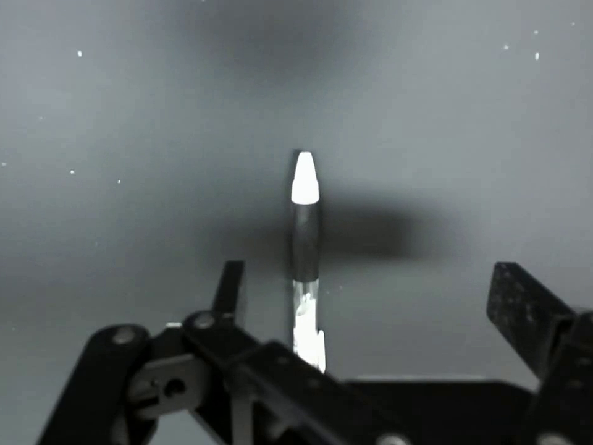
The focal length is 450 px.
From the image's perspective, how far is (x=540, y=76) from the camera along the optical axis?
0.18 m

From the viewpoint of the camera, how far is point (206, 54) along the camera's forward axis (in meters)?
0.16

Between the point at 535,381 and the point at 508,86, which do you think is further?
the point at 535,381

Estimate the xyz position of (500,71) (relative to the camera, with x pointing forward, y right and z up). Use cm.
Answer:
(17.6, 7.8, 5.8)

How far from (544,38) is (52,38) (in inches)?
7.06

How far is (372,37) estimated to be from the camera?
0.548 ft

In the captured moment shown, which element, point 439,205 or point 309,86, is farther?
point 439,205

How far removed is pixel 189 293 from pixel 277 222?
0.166 feet

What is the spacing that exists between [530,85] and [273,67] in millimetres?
100

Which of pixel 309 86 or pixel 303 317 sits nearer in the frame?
pixel 309 86

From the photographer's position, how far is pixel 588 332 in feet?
0.37

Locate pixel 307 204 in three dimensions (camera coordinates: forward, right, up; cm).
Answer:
(18.3, 0.4, 0.7)

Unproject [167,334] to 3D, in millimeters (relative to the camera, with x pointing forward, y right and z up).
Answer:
(118, -34, -29)

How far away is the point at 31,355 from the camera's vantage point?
20.1 cm

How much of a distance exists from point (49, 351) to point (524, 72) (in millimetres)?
231

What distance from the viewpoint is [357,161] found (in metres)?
0.18

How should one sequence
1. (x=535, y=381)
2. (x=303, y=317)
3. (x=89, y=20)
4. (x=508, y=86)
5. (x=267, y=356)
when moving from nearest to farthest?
(x=267, y=356), (x=89, y=20), (x=508, y=86), (x=303, y=317), (x=535, y=381)

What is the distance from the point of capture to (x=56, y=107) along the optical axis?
165 millimetres

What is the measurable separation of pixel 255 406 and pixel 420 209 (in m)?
0.12

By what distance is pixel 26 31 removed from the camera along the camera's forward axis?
156 mm

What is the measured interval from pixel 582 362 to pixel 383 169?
0.351 ft

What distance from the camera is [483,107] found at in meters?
0.18

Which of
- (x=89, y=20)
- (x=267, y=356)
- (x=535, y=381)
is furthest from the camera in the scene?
(x=535, y=381)
